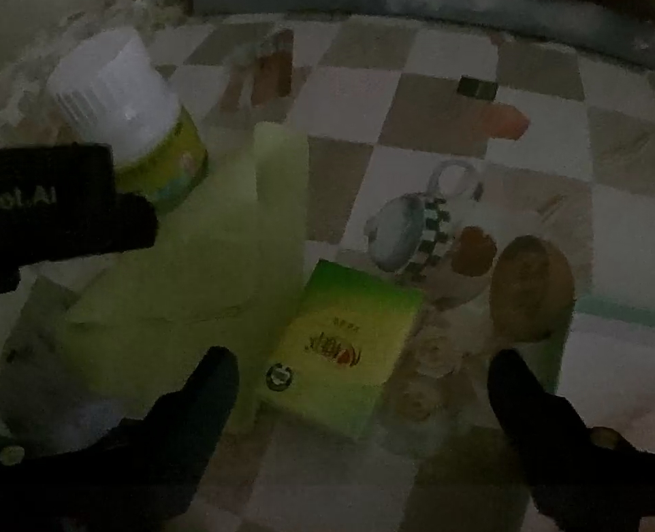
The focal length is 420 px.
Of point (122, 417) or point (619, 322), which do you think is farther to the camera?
point (122, 417)

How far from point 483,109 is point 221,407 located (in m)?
0.226

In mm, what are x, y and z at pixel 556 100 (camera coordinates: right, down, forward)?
(149, -108, 231)

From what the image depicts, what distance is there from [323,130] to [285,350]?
144 mm

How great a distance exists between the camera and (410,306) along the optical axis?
0.165m

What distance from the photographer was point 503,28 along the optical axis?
27.6 cm

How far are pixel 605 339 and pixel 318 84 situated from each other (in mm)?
236

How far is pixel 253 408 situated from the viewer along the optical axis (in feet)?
0.583

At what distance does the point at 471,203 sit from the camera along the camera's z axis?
207 millimetres

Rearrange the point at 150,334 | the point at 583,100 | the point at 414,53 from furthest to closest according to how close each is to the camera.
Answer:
the point at 414,53 > the point at 583,100 > the point at 150,334

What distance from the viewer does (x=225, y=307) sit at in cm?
20.3

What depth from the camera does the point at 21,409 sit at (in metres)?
0.172

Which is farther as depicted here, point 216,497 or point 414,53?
point 414,53

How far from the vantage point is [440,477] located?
152 mm

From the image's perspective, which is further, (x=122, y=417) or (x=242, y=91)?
(x=242, y=91)

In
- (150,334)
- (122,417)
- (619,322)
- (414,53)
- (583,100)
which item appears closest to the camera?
(619,322)

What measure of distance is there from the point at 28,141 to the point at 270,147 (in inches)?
9.29

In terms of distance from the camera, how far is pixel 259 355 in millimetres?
189

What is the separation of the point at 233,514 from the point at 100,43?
0.223 meters

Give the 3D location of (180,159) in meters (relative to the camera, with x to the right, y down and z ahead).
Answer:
(-0.076, -0.054, 0.203)

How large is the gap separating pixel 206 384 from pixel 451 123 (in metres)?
0.207

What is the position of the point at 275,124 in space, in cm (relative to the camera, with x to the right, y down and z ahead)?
(-3.2, -8.5, 24.2)

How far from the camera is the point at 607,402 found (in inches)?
5.70
